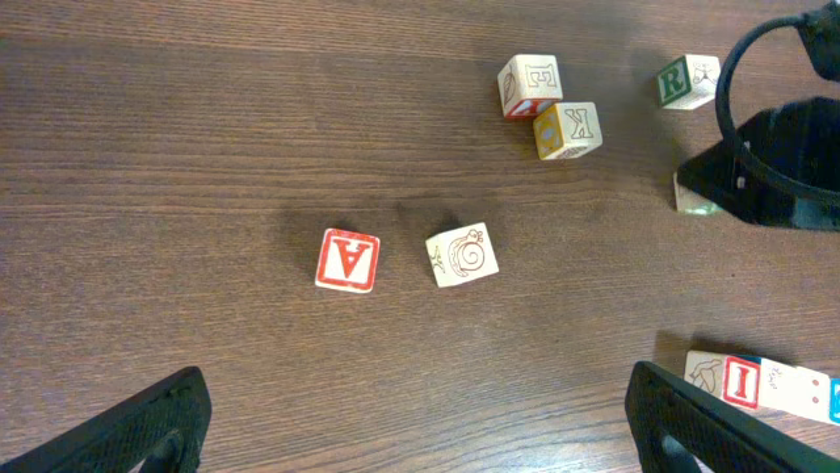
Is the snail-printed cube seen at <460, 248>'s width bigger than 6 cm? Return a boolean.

false

